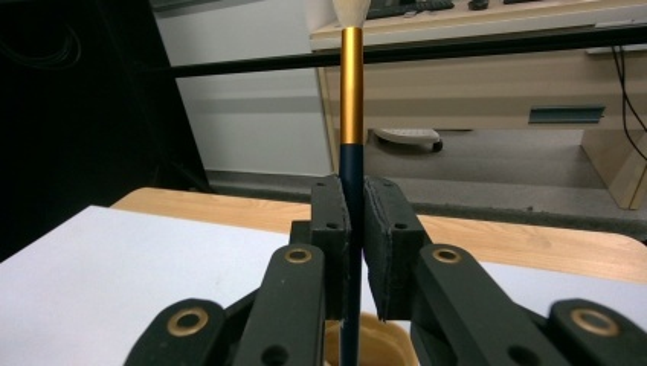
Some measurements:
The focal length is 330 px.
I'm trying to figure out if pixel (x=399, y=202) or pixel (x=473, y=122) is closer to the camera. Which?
pixel (x=399, y=202)
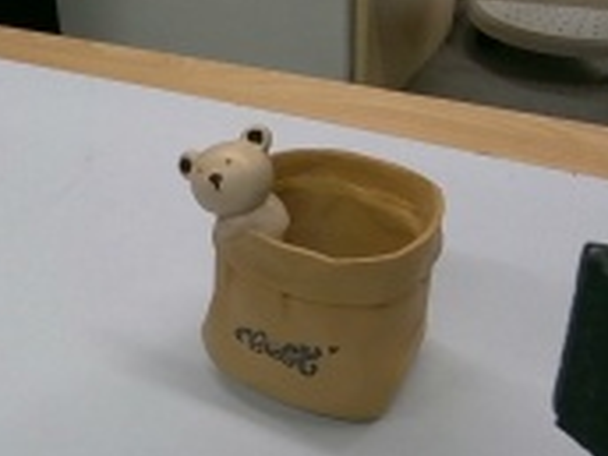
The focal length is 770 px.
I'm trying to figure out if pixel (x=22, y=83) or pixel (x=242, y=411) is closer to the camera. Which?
pixel (x=242, y=411)
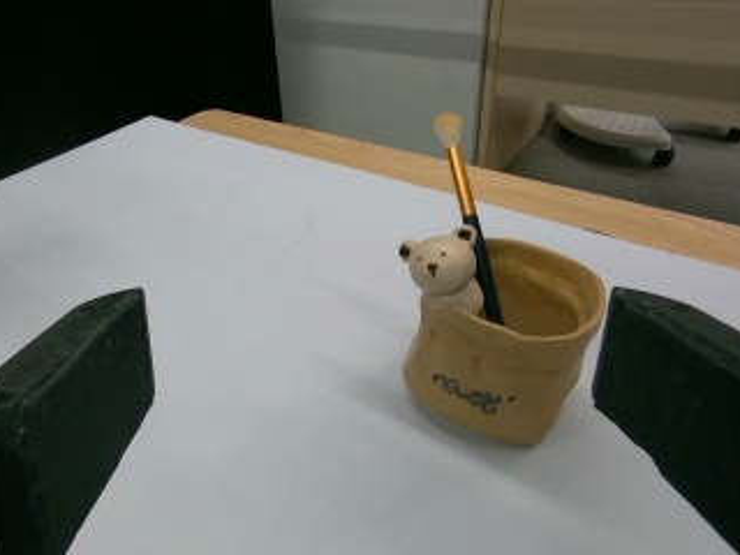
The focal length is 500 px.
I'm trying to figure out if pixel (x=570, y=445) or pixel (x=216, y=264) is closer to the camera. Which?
pixel (x=570, y=445)
